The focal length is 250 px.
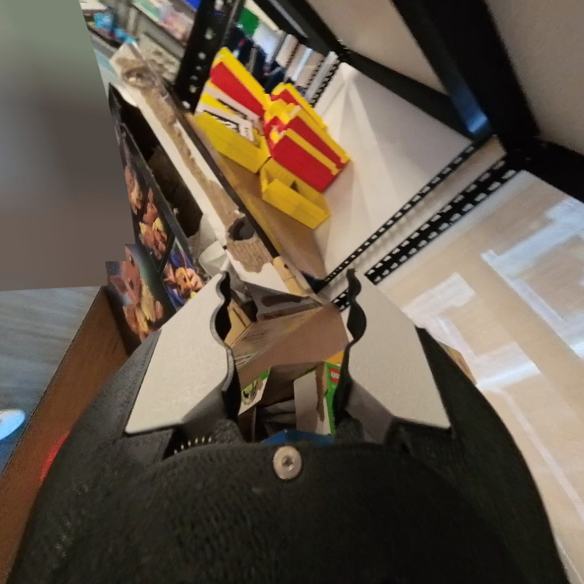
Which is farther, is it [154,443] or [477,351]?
[477,351]

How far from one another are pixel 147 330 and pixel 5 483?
0.179 m

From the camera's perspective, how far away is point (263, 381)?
0.866 ft

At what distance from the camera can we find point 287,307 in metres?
0.160

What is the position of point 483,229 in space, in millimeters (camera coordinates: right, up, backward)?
(419, 137, -536)

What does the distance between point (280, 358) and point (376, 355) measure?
0.458 metres

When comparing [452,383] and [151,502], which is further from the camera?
[452,383]

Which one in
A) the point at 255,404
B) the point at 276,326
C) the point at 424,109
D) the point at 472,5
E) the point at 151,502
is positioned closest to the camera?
the point at 151,502

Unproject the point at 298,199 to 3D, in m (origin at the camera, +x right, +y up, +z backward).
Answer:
(0.025, 0.367, -0.975)

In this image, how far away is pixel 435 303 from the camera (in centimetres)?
57.2

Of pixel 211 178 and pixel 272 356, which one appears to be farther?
pixel 272 356

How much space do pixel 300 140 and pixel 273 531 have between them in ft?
3.671

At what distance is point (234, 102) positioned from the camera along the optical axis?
3.982 feet

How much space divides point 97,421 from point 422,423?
0.081m

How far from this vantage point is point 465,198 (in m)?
0.572

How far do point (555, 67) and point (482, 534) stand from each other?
0.551 meters

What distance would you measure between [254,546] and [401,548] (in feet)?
0.078

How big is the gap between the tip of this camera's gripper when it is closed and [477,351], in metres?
0.508

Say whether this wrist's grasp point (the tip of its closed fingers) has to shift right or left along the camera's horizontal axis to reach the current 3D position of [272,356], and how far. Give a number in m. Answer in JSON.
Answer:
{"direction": "left", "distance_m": 0.038}

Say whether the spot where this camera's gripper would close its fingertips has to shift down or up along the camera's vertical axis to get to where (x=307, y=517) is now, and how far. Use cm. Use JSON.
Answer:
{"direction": "down", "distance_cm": 5.3}

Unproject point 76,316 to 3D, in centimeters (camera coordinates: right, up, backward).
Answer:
(-122.4, -13.7, -139.0)

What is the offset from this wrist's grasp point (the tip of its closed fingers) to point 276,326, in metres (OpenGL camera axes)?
(-0.009, -0.037, -0.019)

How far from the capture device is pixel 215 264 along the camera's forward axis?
0.513 ft

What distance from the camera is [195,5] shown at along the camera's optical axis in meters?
3.620

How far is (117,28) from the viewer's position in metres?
3.795

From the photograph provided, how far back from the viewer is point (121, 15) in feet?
12.437

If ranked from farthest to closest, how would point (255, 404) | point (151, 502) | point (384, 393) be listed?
1. point (255, 404)
2. point (384, 393)
3. point (151, 502)
